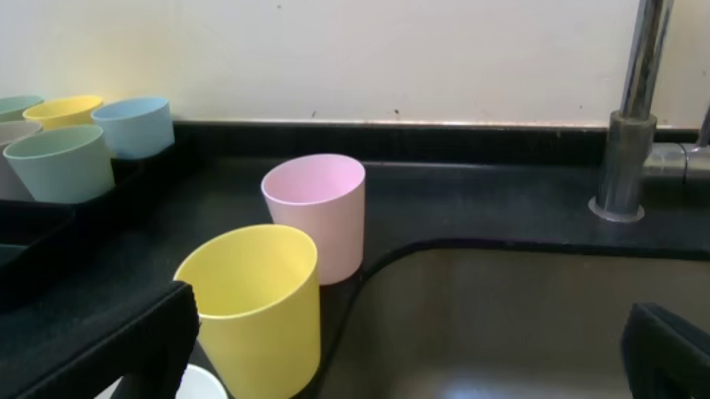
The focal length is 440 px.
If we cropped this photo down to only its left half, would the part of the black tray at (45, 239) still be in it?
A: no B: yes
Answer: B
Is the faucet's pixel x-coordinate greater than half the image width?
A: no B: yes
Answer: B
If I stand where the camera is, which way do I move my hand to go from the faucet to the pink cup, left or right?
A: left B: right
Answer: A
